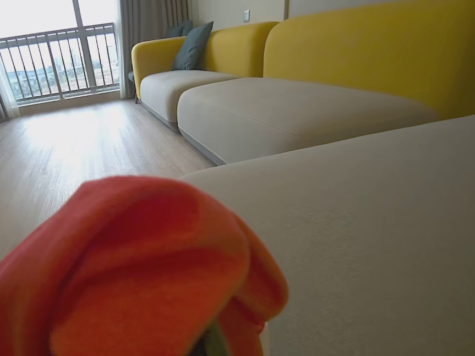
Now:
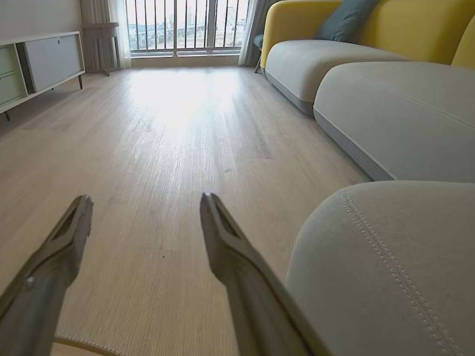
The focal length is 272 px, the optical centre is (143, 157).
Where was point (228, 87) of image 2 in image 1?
[115, 119]
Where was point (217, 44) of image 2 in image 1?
[98, 83]
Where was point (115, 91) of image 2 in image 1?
[6, 142]
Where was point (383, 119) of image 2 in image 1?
[214, 126]
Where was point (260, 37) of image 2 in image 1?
[131, 74]
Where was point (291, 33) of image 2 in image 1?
[154, 68]
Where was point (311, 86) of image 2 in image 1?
[173, 109]
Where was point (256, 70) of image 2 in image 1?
[136, 101]
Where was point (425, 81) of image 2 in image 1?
[234, 94]
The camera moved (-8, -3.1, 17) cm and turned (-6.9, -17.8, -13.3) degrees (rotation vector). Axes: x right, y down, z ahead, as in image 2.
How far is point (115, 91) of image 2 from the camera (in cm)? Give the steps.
Same point in image 1: (6, 142)
Lens distortion: small
Without the rotation = (6, 142) rotated by (6.9, 17.8, 13.3) degrees = (108, 92)
Disparity in x = 108 − 115 = -7 px, too small to triangulate
Depth ≈ 247.3 cm
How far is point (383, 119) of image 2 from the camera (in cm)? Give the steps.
Same point in image 1: (214, 126)
Lens distortion: too large to triangulate
Depth ≈ 87.8 cm
